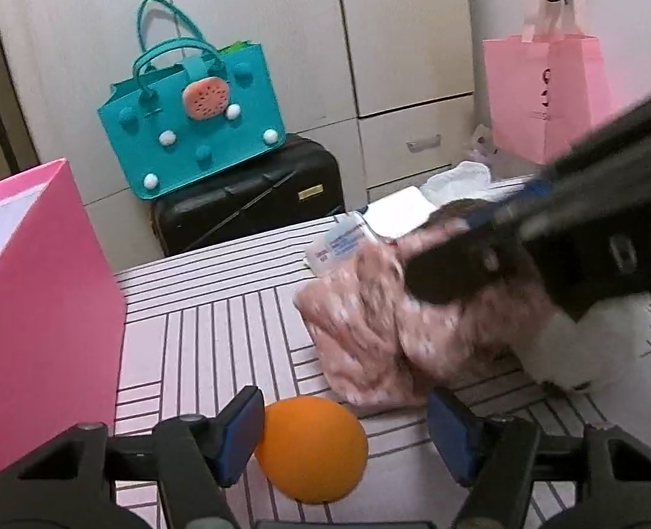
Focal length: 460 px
Find the distance between the point at (347, 436) and the camera.
Answer:
5.6 inches
Find the distance between the point at (449, 416) and the camera.
Answer:
4.6 inches
Find the distance between the point at (140, 421) and the camera.
Answer:
8.3 inches
